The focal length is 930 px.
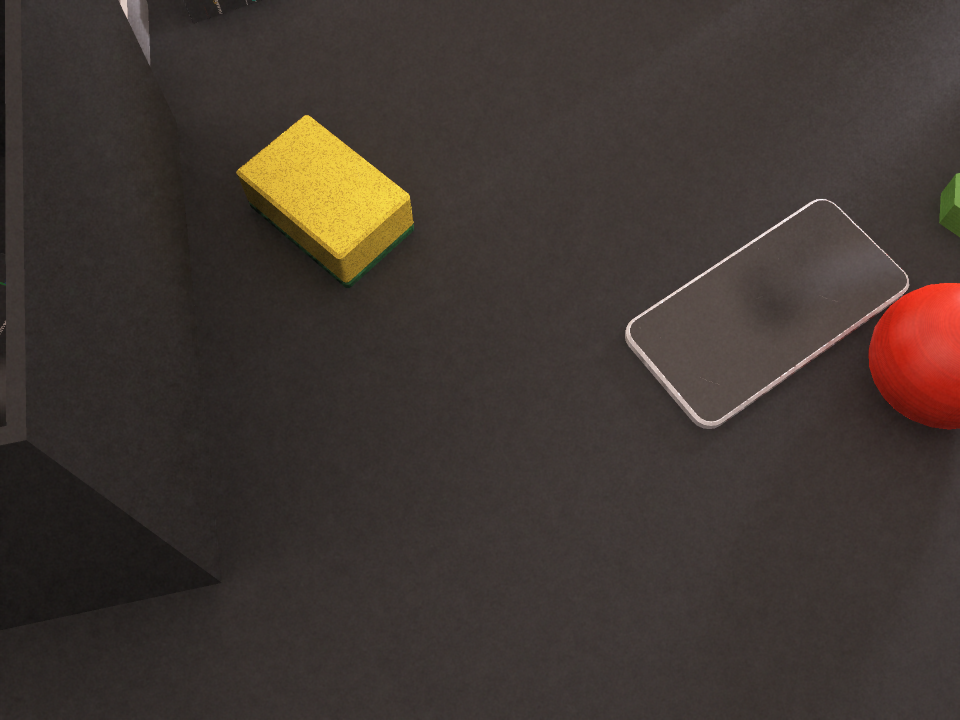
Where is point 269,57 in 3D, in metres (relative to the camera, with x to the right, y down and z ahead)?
(-0.140, -0.202, 0.617)

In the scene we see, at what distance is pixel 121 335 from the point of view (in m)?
0.388

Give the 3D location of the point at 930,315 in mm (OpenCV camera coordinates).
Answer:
(224, -22, 461)

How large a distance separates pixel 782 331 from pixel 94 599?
38.8cm

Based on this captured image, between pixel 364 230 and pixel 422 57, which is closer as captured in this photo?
pixel 364 230

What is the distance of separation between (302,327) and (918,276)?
1.187 feet

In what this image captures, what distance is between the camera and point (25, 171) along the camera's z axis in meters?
0.316

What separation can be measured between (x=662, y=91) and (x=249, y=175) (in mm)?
270

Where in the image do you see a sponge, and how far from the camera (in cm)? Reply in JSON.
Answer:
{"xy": [327, 200], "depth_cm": 52.6}

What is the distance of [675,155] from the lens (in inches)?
22.90

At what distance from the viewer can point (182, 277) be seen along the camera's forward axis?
523 millimetres

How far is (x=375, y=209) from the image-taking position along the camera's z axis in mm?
524

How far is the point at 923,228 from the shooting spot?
558mm

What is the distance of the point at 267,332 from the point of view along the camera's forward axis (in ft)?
1.749

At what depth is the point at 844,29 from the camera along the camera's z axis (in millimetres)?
623

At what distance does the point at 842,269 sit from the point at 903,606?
0.190 metres

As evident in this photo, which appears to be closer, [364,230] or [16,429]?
[16,429]

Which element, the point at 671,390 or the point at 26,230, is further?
the point at 671,390
